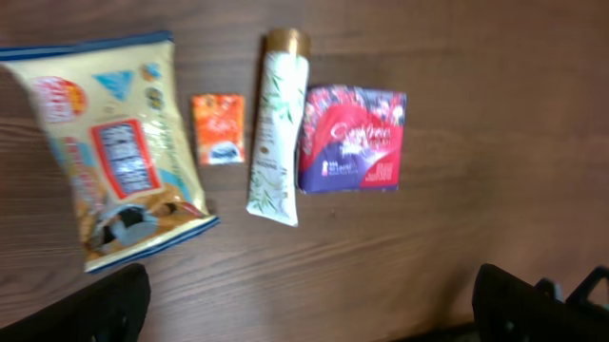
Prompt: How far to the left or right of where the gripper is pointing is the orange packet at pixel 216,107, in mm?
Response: left 93

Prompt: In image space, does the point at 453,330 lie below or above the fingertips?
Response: below

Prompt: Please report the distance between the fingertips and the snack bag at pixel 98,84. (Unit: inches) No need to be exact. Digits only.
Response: 11

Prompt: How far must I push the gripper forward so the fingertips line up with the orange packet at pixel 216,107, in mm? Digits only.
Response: 249

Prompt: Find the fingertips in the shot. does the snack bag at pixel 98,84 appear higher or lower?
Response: higher

